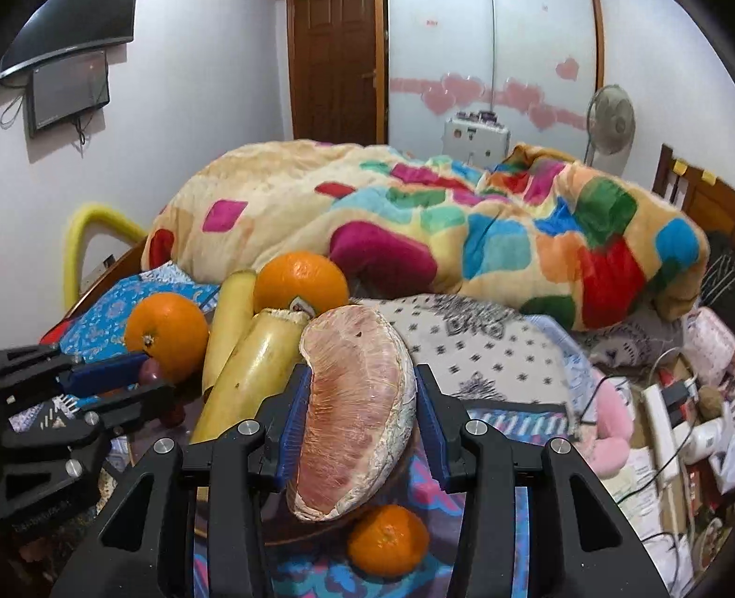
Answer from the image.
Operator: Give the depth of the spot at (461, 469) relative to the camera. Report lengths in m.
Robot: The camera is 0.064 meters from the spot at (461, 469).
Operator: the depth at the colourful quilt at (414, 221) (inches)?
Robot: I'd say 18.3 inches.
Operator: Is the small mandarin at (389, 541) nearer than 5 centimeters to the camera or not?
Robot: no
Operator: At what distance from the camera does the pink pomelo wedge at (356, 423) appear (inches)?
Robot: I'd say 3.7 inches.
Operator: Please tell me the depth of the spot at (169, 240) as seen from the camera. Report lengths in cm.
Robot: It's about 54.7 centimeters away.
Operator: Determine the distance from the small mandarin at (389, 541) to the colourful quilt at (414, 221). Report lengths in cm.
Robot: I'd say 44.4 centimeters.
